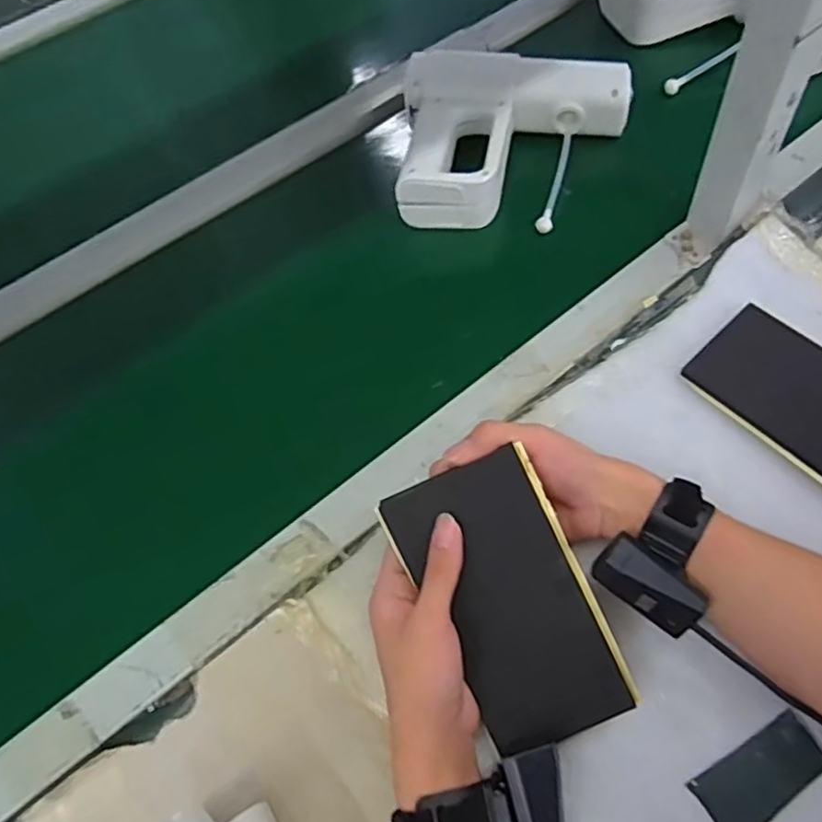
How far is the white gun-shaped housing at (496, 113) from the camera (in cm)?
61.9
